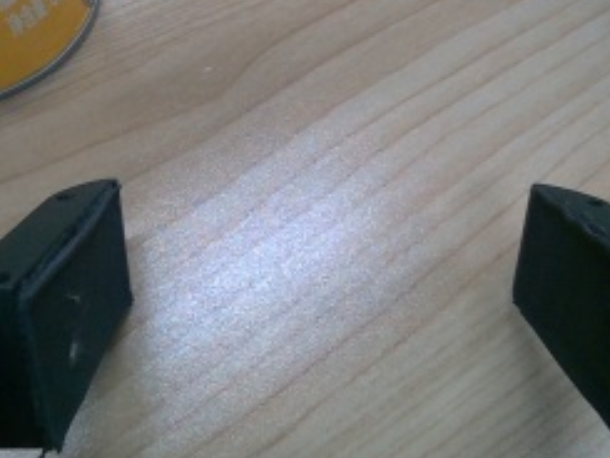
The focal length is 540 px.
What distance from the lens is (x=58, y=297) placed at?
0.07 metres

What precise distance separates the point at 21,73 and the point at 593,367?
0.400 feet

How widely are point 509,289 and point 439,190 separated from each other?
2.6cm

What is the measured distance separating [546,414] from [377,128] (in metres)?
0.07

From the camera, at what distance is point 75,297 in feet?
0.24

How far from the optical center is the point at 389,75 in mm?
131

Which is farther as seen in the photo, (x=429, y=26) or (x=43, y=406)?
(x=429, y=26)

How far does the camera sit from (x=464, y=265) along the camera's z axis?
11.4 cm

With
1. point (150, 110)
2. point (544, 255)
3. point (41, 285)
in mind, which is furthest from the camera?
point (150, 110)

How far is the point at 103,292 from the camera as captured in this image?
0.08 metres

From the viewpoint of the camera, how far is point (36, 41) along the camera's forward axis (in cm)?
11.2

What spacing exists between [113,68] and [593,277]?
0.11 meters

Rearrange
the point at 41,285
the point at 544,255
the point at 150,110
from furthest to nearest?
the point at 150,110 → the point at 544,255 → the point at 41,285

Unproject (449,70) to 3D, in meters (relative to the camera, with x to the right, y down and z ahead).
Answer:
(0.036, -0.039, 0.134)

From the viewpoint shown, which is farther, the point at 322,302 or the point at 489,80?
the point at 489,80

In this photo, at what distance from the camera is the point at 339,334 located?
0.10 metres

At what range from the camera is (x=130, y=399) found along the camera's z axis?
3.81 inches

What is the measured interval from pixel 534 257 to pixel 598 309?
0.055ft

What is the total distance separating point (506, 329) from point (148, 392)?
71 mm

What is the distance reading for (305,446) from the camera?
0.10m

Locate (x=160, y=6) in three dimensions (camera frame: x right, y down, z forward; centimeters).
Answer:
(-3.6, -5.5, 13.2)

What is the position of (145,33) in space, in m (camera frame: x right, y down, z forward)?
(-0.039, -0.047, 0.129)

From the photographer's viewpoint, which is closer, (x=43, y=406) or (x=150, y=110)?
(x=43, y=406)
